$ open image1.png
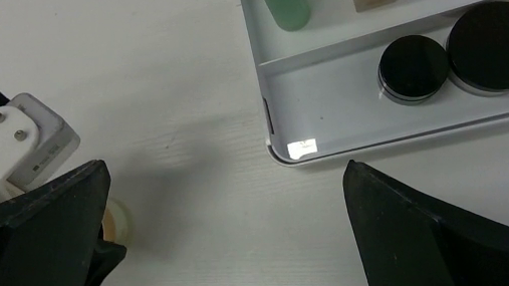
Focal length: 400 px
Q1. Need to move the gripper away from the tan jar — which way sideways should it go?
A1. Right.

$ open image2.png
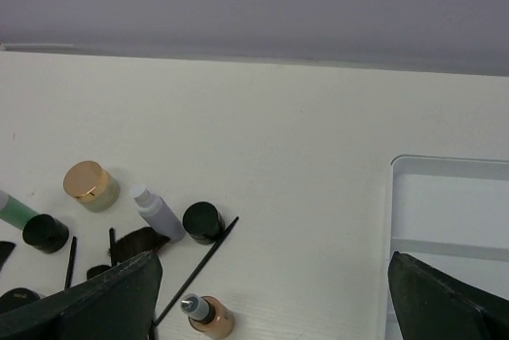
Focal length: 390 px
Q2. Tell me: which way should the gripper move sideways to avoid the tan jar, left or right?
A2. Right.

